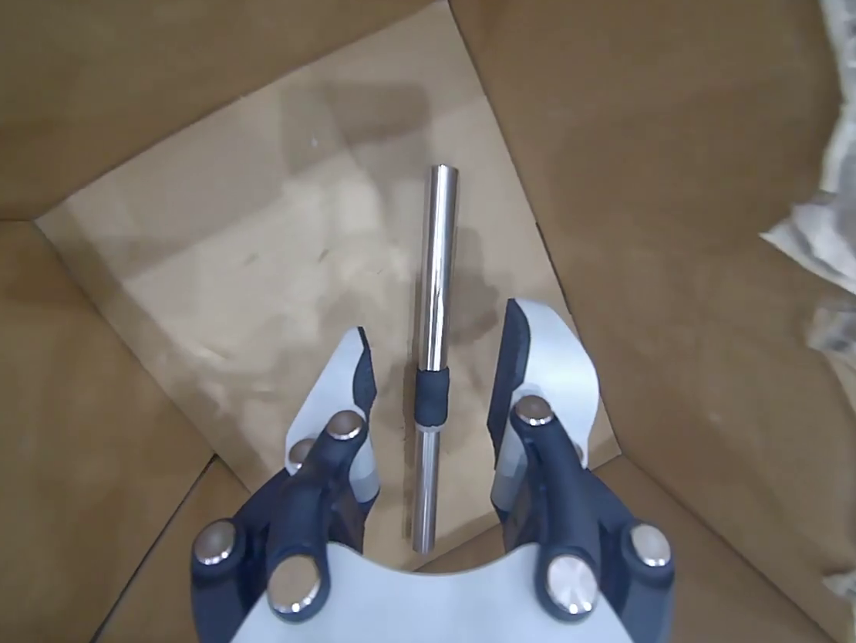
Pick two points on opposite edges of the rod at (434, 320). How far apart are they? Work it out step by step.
Physical size ≈ 20.9 cm
Opposite edges: (424, 554), (441, 165)
Size in the image = √((441 − 424)² + (554 − 165)²) = 389 px
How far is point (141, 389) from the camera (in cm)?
17.3
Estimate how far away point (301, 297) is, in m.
0.188
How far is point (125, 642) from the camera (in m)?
0.114
